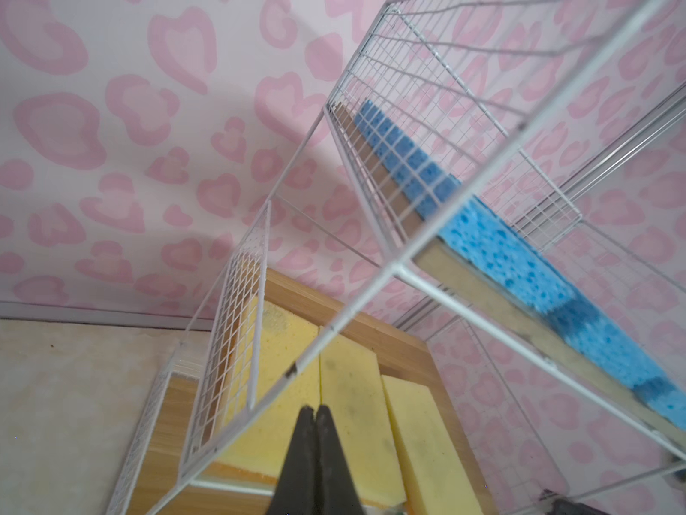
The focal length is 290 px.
depth from camera for the point at <178, 131>
I need it in millimeters. No need to be exact. -> 293
How far is the point at <560, 163> away from the point at <482, 377>, in millimeters? No need to be exact. -> 464
Tell me the distance from the viewpoint to the point at <29, 414>. I need it in millimeters. No need to be exact. -> 277
Judging from the image, how far is the point at <644, 128> from the point at <610, 491>, in millimeters? No need to be exact. -> 605
Give me the range from the camera to the point at <610, 491>. I need it in millimeters. No need to be exact. -> 545
Depth-wise, which is further back, the point at <482, 377> or the point at <560, 163>? -> point at <482, 377>
